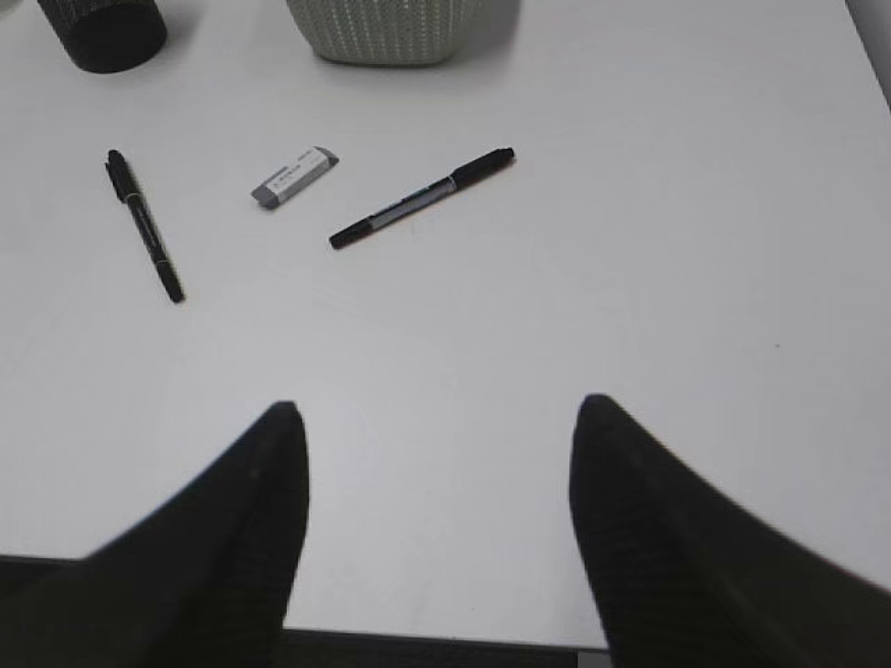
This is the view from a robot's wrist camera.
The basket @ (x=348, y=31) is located 437 mm from the end effector's fingertips.
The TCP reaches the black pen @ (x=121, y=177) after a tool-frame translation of 206 mm left, 37 mm down and 360 mm forward.
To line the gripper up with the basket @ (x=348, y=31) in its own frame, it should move 58 mm left and 51 mm up.
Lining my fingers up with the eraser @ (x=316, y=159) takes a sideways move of 77 mm left.
